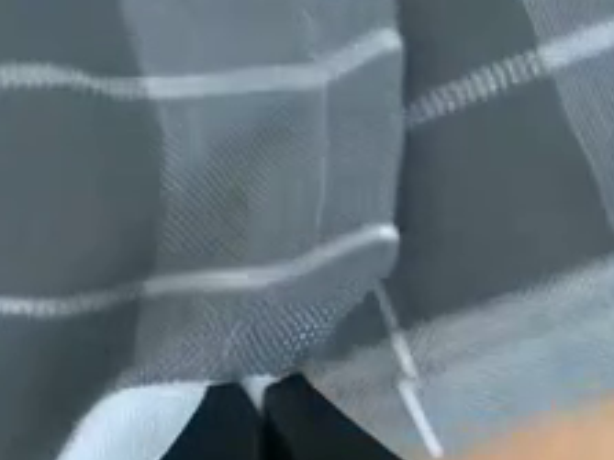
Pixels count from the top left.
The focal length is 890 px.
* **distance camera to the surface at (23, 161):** 13 cm
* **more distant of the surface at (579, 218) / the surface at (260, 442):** the surface at (579, 218)
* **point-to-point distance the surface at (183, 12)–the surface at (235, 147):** 2 cm
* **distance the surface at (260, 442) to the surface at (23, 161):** 7 cm
